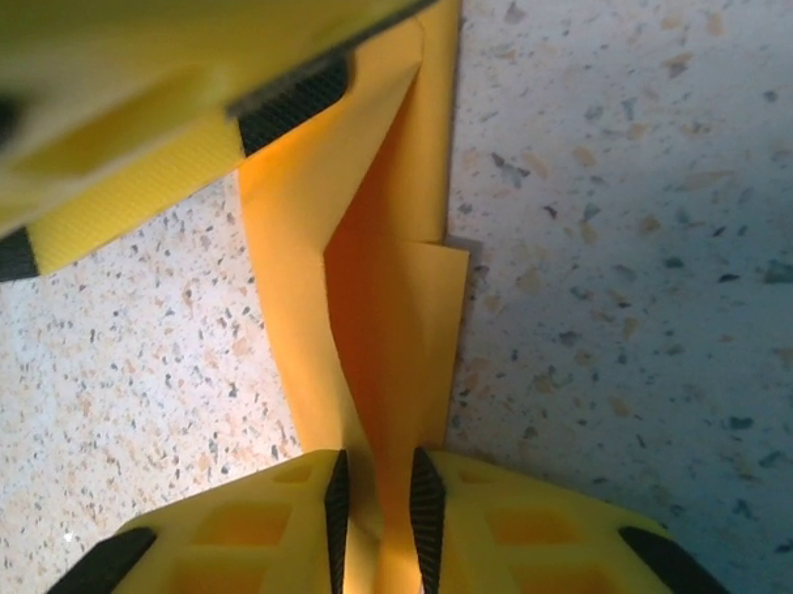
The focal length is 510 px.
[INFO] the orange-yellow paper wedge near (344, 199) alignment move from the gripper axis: Left 1 centimetre, up 5 centimetres.
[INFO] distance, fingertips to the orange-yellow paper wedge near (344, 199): 5 centimetres.
